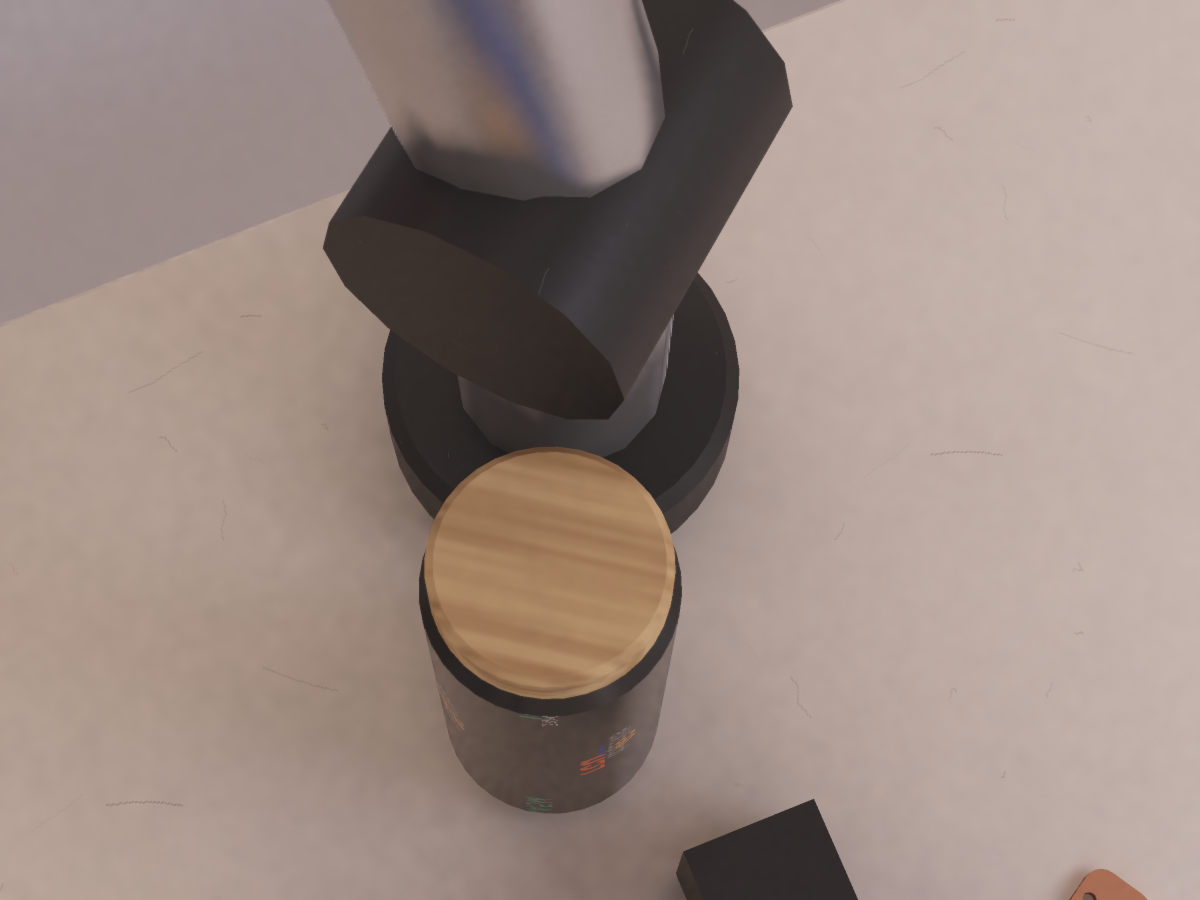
**Question:** depth from camera for the jar @ (550,625)
**Answer:** 46.8cm.

**Question:** Of the two, point (523,171) and point (240,57), which one is farther back?
**Answer:** Point (240,57).

**Question:** what is distance of point (497,702) to the camera
**Answer:** 48.2cm.

**Question:** What distance separates the jar @ (550,625) from point (1066,445)?
**Answer:** 23.5cm.

**Question:** Which would the camera see as farther away: point (682,532) or point (555,760)?
**Answer:** Point (682,532).

**Question:** quick q: point (1066,445) farther from cam than point (600,673)? Return a boolean.
**Answer:** True

**Question:** How far do you reckon point (497,702) is from point (682,532)?
**Answer:** 16.1cm.

